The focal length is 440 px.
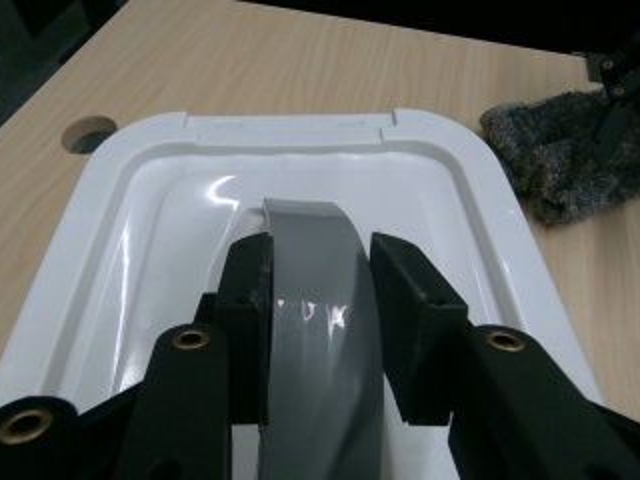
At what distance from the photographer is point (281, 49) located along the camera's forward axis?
45.0 centimetres

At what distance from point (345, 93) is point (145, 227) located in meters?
0.297

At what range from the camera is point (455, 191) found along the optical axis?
6.93 inches

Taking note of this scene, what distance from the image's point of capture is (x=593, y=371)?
276mm

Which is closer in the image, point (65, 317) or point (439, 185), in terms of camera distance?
point (65, 317)

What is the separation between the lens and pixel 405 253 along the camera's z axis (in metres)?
0.093

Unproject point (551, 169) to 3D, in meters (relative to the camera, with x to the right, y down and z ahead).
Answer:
(0.157, -0.049, 0.310)

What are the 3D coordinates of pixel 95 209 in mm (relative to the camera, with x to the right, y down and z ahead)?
(-85, -12, 156)

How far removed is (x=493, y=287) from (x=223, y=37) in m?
0.426

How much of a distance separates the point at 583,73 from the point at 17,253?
0.530 m

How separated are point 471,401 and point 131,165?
0.155 m

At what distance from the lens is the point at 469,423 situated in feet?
0.228

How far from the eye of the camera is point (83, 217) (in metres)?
0.154

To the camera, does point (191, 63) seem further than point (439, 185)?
Yes

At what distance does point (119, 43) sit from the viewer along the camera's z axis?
0.449 m

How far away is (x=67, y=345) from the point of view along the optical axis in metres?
0.118

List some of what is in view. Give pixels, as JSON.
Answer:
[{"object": "grey lid handle", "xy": [313, 301]}]

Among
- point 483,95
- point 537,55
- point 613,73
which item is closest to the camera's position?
point 613,73
